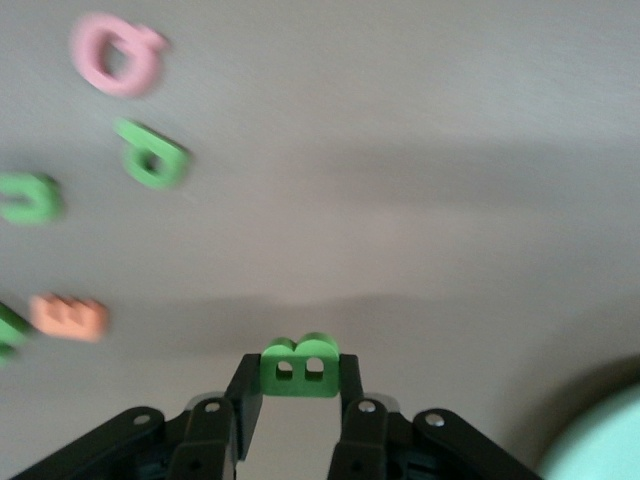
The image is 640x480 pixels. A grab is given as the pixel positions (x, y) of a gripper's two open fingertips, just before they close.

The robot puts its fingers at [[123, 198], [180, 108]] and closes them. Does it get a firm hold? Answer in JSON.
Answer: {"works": true}

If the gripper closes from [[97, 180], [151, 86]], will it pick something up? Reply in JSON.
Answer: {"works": false, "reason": "blocked"}

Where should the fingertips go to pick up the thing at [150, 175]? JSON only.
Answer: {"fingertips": [[131, 196], [170, 113]]}

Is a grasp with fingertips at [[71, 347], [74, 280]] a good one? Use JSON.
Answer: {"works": true}

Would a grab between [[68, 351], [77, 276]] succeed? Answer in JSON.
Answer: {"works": true}

